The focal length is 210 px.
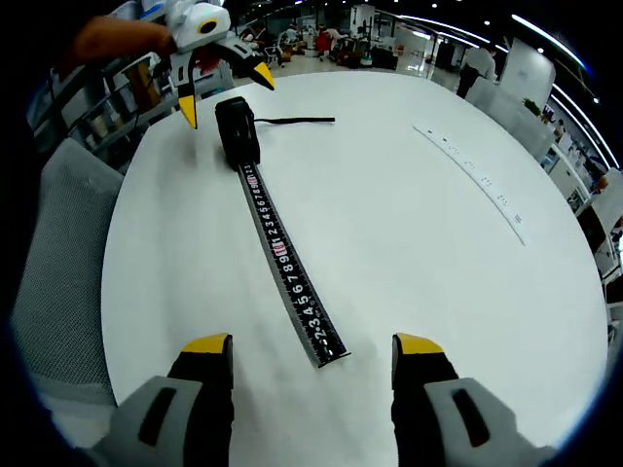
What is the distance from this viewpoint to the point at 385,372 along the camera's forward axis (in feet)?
0.430

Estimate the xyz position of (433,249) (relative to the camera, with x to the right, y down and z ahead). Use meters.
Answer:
(0.124, 0.010, 0.186)

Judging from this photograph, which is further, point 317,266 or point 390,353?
point 317,266

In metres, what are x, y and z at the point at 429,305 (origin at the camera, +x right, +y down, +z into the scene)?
(0.104, 0.059, 0.157)

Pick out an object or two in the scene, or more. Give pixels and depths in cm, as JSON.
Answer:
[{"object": "blade", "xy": [283, 255], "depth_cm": 17.5}, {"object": "case", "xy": [236, 127], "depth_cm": 20.5}]

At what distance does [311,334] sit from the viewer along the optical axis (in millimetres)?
138

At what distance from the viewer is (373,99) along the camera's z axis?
1.270ft

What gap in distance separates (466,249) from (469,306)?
6.7 centimetres

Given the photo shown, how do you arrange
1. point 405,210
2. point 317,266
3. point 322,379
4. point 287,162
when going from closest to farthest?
point 322,379, point 317,266, point 405,210, point 287,162

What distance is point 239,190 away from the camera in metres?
0.230

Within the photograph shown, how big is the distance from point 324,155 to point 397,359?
0.251 meters

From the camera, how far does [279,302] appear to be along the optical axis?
164 mm

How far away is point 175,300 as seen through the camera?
0.161 metres

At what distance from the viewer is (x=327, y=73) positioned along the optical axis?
1.729 ft

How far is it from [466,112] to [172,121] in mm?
906

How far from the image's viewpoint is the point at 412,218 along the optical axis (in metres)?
0.207

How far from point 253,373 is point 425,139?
41.4cm

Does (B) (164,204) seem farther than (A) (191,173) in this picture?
No
